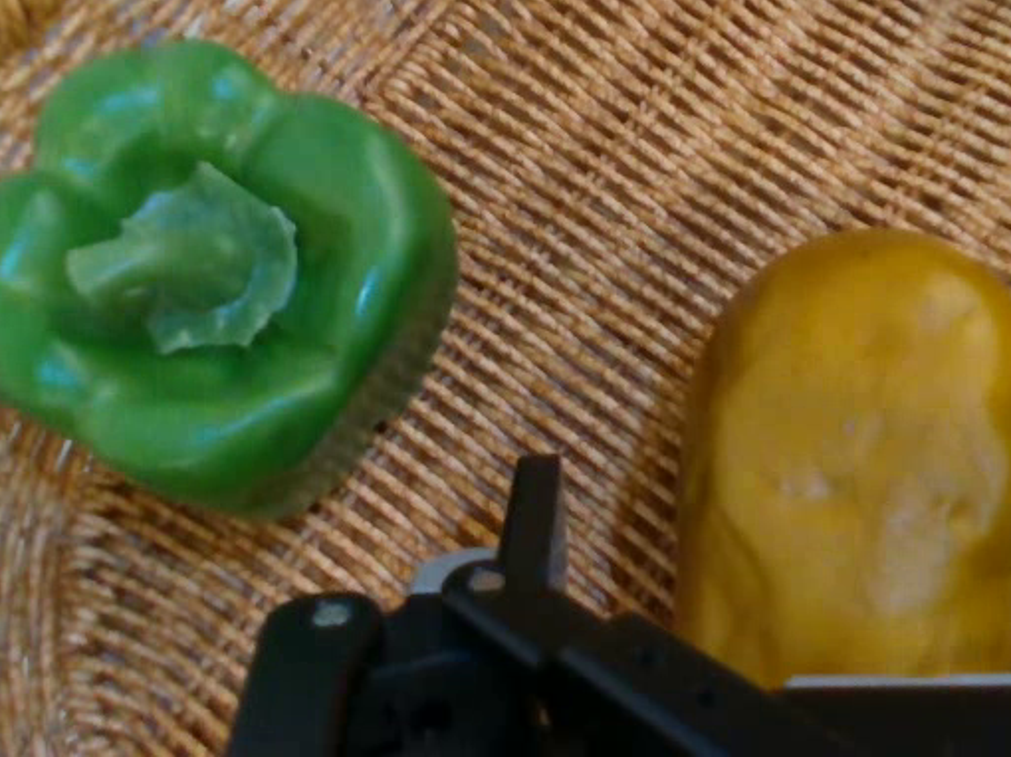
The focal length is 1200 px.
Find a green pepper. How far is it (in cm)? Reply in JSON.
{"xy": [195, 272], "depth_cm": 17.7}
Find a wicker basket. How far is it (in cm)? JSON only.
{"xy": [762, 24], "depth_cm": 27.7}
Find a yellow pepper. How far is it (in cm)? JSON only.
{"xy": [867, 440], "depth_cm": 18.7}
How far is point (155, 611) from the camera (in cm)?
23.4
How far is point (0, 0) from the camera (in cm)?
21.6
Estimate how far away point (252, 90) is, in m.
0.19
